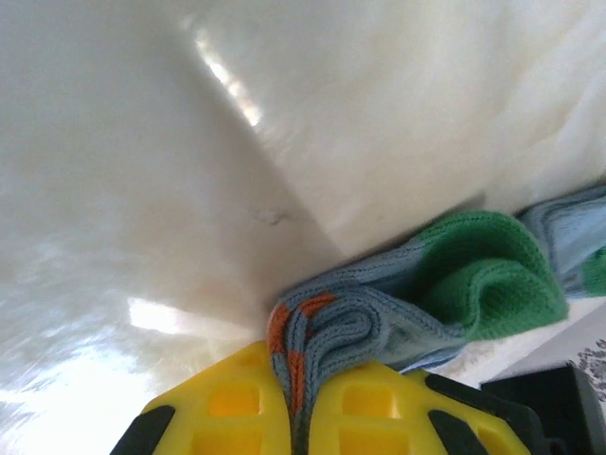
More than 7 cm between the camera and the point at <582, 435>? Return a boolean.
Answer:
True
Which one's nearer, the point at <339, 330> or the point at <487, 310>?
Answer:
The point at <339, 330> is the nearer one.
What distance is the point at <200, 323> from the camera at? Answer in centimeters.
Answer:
It's roughly 7.6 cm from the lens.
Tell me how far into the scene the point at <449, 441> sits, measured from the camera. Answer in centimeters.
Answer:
Estimated at 5.5 cm.
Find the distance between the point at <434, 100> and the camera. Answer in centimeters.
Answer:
Estimated at 6.1 cm.
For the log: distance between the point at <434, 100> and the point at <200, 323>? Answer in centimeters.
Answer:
Around 6.1 cm.
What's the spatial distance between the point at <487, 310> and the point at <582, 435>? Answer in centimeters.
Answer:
Around 6.2 cm.
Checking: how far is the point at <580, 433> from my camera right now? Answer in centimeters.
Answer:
12.0 cm, roughly.
